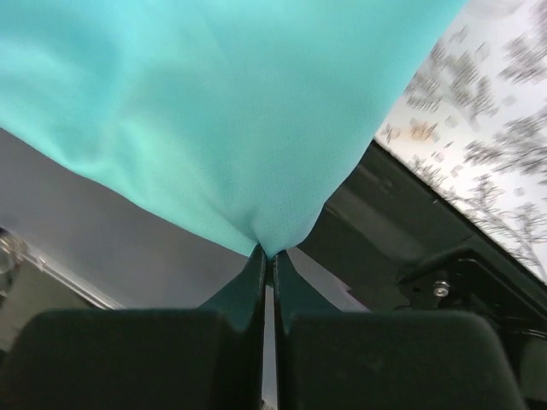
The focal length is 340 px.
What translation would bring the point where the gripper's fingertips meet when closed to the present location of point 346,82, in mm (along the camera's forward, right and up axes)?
(2, 34, 76)

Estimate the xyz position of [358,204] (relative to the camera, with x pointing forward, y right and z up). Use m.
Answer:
(0.243, 0.061, 0.003)

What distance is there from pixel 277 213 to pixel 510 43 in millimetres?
134

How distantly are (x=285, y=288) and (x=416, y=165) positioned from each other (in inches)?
5.94

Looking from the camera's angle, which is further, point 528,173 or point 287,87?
point 528,173

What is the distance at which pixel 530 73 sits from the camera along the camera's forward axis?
0.158 m

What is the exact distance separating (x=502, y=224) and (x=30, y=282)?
2.559 ft

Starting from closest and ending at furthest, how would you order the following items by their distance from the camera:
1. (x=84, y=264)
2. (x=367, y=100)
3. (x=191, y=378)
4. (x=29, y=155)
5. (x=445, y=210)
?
(x=191, y=378) < (x=367, y=100) < (x=445, y=210) < (x=29, y=155) < (x=84, y=264)

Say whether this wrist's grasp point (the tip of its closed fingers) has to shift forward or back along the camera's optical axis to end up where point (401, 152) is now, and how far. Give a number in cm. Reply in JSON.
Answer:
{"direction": "forward", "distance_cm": 5.7}

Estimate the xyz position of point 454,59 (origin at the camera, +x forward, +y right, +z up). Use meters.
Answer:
(0.165, 0.090, 0.074)

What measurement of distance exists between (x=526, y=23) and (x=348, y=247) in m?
0.178

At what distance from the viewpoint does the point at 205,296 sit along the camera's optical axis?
0.425 m

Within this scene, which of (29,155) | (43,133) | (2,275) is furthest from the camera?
(2,275)

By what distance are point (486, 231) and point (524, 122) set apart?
0.078 meters

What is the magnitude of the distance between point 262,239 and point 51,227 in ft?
1.445

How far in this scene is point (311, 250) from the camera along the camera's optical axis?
0.963ft

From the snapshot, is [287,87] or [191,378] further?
[287,87]

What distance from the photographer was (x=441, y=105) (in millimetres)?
181

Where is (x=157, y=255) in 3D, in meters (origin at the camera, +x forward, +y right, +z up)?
(0.401, -0.139, -0.056)

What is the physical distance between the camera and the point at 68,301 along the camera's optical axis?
64.1cm

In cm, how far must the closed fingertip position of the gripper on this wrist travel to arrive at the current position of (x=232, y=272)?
22.7

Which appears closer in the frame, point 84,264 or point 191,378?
point 191,378

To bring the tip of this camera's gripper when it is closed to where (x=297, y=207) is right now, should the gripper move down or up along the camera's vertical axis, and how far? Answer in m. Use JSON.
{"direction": "up", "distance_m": 0.019}

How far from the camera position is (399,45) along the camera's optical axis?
5.64 inches

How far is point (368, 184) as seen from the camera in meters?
0.228

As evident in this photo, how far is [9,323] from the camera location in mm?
763

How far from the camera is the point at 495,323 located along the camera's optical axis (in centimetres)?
26.4
